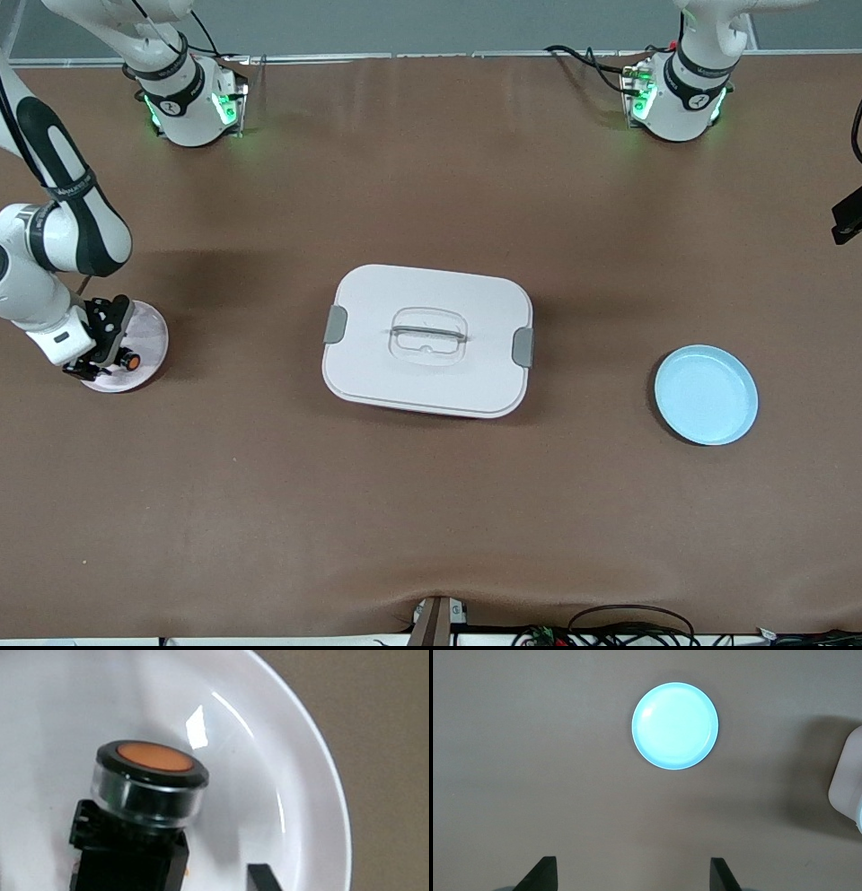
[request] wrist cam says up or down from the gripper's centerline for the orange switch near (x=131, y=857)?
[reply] Up
